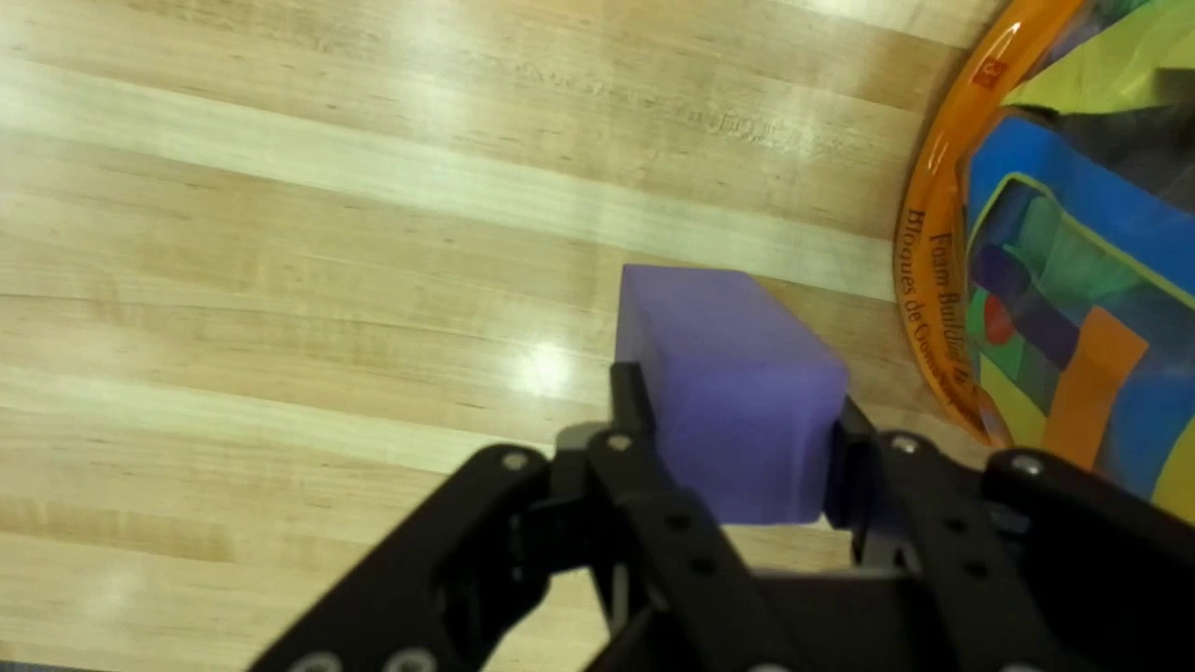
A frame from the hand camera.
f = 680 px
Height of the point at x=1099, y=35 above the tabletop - 2 inches
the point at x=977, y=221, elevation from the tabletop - 2 inches
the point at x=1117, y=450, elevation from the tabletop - 5 inches
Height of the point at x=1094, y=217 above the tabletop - 4 inches
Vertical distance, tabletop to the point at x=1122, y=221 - 4 inches
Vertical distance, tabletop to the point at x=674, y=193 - 0 inches
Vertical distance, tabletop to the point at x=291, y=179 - 0 inches
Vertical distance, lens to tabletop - 11 inches
